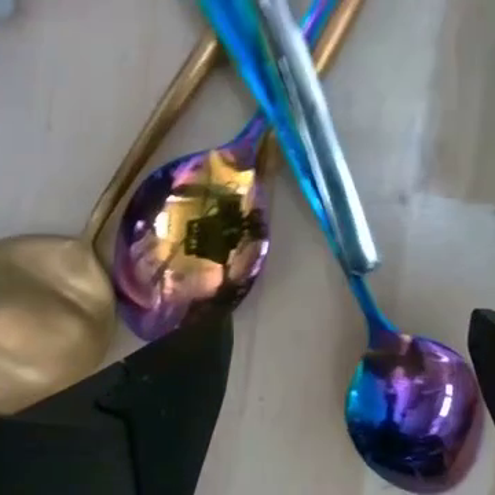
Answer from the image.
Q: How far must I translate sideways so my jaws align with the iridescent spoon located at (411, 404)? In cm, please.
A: For the iridescent spoon located at (411, 404): 1.8 centimeters to the right.
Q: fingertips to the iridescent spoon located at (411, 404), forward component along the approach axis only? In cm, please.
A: The iridescent spoon located at (411, 404): 1.1 centimeters.
